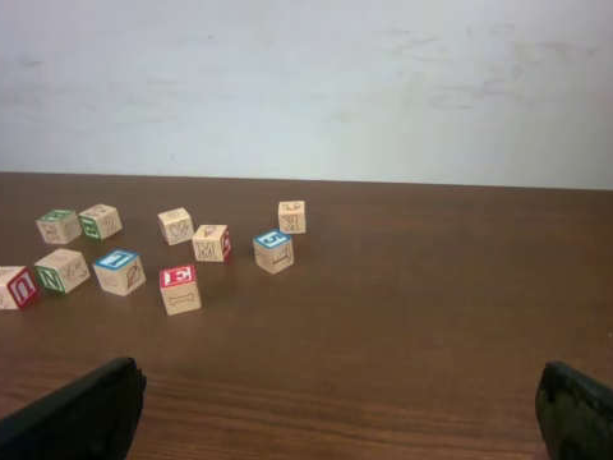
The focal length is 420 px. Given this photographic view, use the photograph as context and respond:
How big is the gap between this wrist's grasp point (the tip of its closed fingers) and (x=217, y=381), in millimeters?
243

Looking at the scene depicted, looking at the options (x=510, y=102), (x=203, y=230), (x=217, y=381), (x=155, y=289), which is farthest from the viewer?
(x=510, y=102)

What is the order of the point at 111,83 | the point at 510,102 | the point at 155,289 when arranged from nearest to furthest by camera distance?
the point at 155,289
the point at 510,102
the point at 111,83

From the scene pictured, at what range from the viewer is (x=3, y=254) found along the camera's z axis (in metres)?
0.492

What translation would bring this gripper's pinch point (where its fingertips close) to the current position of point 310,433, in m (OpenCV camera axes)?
(-0.004, 0.098, 0.175)

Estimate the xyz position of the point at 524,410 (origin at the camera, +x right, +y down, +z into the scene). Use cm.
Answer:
(14.9, 12.3, 27.1)

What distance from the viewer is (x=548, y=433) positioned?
8.7 centimetres

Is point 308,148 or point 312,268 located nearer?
point 312,268

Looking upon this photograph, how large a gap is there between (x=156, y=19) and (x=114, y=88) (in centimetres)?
12.5

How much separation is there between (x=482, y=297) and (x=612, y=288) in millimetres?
130

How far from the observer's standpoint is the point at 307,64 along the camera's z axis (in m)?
0.558

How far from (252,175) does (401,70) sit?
10.68 inches

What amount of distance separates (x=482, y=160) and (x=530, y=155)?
2.60 inches

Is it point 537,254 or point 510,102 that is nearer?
point 537,254

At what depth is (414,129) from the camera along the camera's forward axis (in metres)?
0.573

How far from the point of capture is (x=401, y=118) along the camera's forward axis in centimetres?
56.8

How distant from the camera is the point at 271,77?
575mm

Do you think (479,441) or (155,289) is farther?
(155,289)

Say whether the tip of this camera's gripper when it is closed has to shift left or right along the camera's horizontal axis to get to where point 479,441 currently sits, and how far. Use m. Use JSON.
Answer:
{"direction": "right", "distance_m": 0.103}

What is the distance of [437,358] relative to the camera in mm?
317

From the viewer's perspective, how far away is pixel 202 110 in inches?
24.36

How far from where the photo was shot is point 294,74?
568 mm

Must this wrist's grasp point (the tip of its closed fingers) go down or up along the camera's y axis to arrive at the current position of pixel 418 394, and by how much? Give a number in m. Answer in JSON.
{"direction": "down", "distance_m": 0.082}

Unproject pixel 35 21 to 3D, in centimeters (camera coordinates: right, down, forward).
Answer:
(-37.6, -29.1, 60.0)

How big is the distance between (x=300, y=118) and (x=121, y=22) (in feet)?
0.892

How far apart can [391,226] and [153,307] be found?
10.95 inches

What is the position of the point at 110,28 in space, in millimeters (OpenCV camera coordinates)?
(-268, -277, 586)
